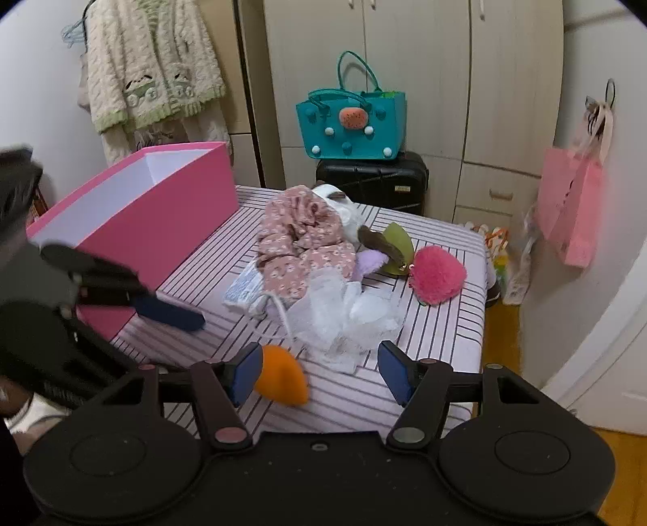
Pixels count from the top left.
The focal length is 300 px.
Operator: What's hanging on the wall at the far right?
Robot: A pink bag
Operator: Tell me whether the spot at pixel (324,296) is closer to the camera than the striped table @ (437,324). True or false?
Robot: true
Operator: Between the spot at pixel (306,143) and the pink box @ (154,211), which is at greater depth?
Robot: the spot at pixel (306,143)
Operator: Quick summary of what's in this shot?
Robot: A robot gripper faces a table with a striped cover, holding a pile of small soft items and an open pink box, with cabinets and bags behind it.
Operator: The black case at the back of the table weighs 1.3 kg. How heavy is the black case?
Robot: The black case weighs 1.3 kg.
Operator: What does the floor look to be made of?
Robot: Wood, or a wood-look finish
